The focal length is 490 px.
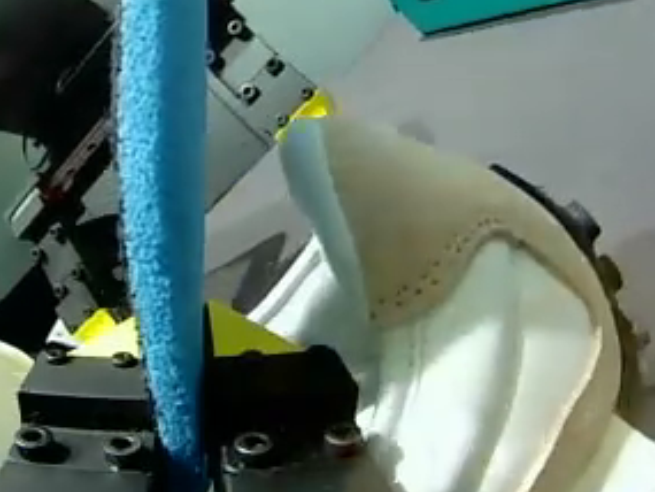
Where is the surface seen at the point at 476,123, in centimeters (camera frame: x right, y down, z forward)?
(10.3, -7.6, 31.2)

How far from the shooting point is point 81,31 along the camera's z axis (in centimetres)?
15.0

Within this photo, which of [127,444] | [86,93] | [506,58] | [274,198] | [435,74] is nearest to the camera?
[127,444]

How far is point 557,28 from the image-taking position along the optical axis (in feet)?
0.957

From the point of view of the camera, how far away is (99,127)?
0.171 metres

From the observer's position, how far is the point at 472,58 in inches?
15.33

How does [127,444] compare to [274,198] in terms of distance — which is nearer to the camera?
[127,444]

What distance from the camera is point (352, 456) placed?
0.077 metres

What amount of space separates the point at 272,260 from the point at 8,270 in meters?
2.616

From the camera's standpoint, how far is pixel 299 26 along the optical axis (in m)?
2.360

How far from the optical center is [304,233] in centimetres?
42.0

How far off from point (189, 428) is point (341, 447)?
0.025 m

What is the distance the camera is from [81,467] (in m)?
0.066

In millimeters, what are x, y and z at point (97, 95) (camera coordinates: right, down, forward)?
(-88, -57, 166)

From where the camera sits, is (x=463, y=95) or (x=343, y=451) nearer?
(x=343, y=451)

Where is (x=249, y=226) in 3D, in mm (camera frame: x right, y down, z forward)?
(-92, -23, 571)

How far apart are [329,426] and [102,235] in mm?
137

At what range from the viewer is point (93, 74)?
16.0cm

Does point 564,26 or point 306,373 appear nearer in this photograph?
point 306,373

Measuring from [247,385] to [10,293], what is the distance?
2.942 meters

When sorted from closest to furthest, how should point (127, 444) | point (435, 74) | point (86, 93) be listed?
point (127, 444)
point (86, 93)
point (435, 74)

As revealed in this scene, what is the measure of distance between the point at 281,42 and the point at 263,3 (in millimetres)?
227

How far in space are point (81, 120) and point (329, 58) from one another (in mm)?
2486
